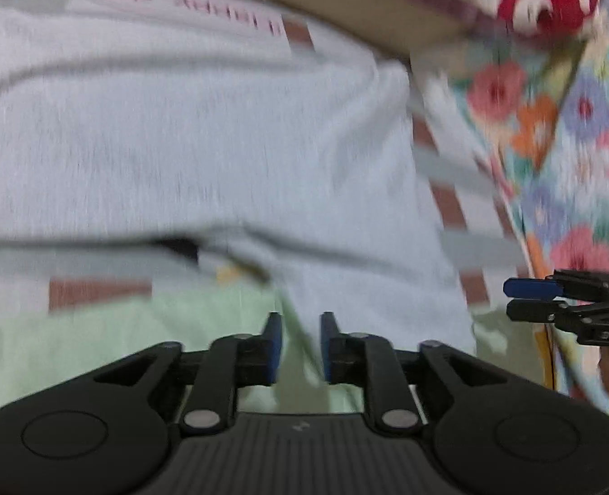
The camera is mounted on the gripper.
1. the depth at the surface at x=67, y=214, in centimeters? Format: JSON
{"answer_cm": 18.1}
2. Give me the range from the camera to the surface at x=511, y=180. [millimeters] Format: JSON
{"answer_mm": 621}
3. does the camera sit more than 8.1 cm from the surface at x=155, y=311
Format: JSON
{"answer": true}
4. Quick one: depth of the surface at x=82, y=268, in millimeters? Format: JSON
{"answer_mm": 179}
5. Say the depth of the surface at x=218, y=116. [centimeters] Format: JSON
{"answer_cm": 27.6}
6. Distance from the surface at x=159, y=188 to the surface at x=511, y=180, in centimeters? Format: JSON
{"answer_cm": 68.8}
